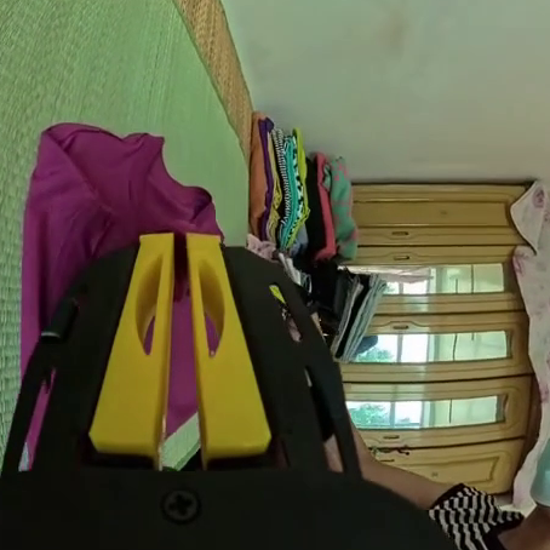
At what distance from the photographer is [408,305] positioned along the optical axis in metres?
1.71

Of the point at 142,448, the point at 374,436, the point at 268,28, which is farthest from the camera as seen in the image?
the point at 374,436

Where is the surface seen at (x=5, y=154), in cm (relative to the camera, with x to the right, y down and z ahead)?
(-15.4, -7.1, 14.9)

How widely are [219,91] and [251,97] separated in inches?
16.95

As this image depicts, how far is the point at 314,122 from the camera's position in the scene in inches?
47.65

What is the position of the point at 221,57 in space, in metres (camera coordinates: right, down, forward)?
(-0.095, -0.471, 0.647)

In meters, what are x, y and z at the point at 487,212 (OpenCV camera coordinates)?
(1.168, -0.304, 1.691)

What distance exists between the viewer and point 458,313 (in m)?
1.68

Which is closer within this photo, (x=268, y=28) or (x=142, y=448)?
(x=142, y=448)

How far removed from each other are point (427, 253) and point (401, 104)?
0.83m

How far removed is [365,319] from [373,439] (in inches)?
27.18

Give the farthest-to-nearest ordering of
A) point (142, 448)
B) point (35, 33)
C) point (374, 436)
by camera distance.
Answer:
1. point (374, 436)
2. point (35, 33)
3. point (142, 448)

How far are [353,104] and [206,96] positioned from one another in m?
0.72

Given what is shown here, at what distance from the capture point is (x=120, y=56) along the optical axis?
10.51 inches

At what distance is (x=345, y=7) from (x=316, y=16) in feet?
0.25

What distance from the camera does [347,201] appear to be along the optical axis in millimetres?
1371

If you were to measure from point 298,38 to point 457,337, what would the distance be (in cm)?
155.6

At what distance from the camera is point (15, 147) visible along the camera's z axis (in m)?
0.16

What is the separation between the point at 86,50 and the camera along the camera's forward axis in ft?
0.70

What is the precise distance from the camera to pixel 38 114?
172mm

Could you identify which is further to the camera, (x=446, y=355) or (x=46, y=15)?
(x=446, y=355)

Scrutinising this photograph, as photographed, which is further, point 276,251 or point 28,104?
point 276,251

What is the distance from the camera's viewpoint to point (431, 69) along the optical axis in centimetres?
88.3
